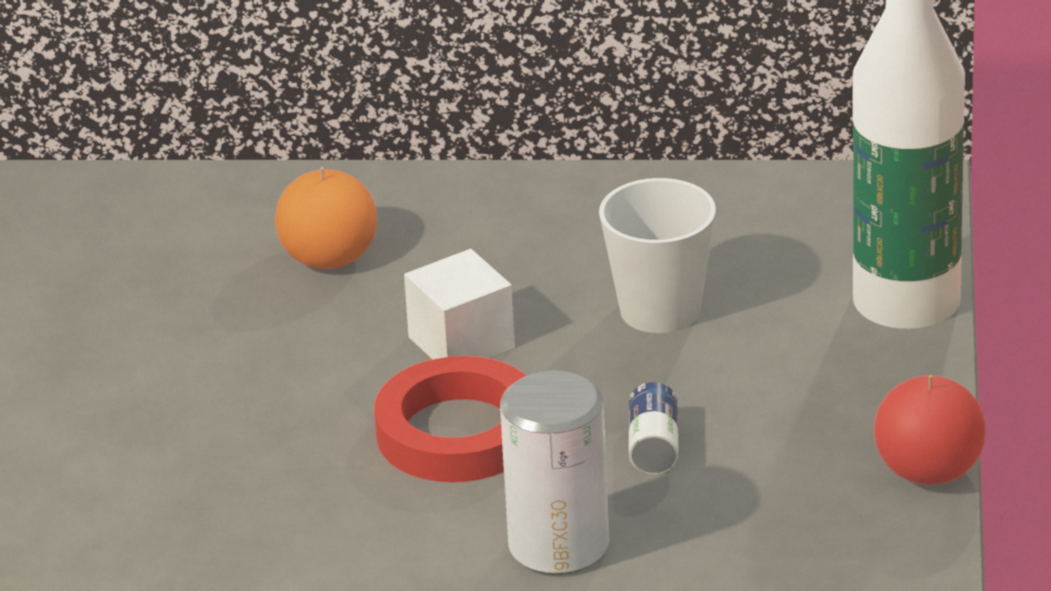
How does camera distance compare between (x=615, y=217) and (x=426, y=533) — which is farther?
(x=615, y=217)

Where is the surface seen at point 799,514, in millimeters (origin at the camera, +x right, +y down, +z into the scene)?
(181, 145, 2750)

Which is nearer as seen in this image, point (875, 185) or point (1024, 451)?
point (875, 185)

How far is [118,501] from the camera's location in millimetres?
2794

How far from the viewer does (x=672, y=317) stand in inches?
114.90

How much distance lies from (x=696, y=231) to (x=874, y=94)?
6.29 inches

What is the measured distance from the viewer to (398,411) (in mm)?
2823

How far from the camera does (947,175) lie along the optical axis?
2856 mm

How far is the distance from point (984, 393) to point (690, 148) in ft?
2.048

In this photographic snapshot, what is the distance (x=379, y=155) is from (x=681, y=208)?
0.613 m

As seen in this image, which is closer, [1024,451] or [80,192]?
[80,192]

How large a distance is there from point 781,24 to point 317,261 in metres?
0.584

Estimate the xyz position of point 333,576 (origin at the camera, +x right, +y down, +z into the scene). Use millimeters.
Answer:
(-125, 184, 2717)

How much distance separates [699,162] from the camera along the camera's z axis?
3107mm

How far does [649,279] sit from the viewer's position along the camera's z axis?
9.493 feet

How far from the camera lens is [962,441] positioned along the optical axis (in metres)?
2.731

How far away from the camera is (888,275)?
2.897 meters
